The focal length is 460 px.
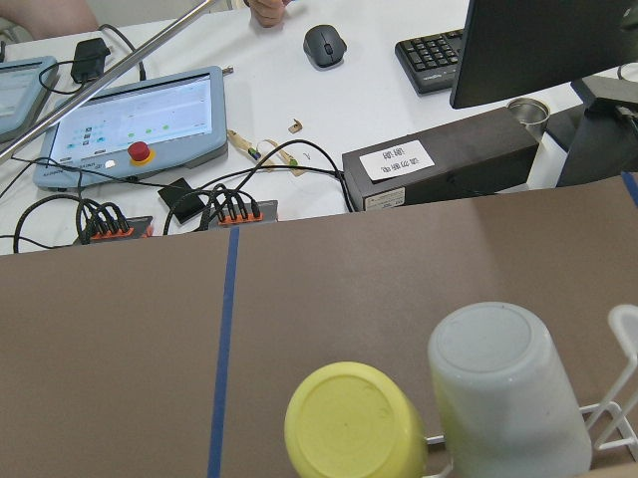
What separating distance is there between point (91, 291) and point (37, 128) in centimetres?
41.8

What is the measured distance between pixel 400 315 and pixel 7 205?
634 mm

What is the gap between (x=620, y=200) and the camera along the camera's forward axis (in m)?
0.449

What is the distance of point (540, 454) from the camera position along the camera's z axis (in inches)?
8.38

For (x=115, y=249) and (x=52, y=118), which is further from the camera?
(x=52, y=118)

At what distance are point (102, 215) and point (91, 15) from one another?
78.9cm

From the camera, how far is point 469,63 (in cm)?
45.9

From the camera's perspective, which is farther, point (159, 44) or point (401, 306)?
point (159, 44)

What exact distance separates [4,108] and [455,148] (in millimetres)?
776

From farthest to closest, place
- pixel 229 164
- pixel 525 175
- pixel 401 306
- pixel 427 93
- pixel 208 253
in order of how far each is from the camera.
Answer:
pixel 427 93
pixel 229 164
pixel 525 175
pixel 208 253
pixel 401 306

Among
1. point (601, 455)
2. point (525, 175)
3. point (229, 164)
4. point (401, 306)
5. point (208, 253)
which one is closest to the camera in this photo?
point (601, 455)

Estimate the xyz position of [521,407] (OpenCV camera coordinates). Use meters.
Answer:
(0.090, 0.076, 0.206)

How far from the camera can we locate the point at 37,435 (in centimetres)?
37.8

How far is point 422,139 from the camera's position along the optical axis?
586 millimetres

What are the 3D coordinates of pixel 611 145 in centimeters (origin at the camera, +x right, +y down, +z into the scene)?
(36.6, -11.5, 57.8)

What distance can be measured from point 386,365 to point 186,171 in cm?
45.4

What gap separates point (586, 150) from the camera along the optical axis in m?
0.578

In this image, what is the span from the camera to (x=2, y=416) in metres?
0.392

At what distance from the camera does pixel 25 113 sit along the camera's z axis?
798mm

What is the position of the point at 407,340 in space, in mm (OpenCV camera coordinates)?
(74, 87, 391)

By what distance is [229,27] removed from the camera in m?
0.942

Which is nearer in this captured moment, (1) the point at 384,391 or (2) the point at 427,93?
(1) the point at 384,391

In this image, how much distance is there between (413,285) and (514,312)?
193 mm
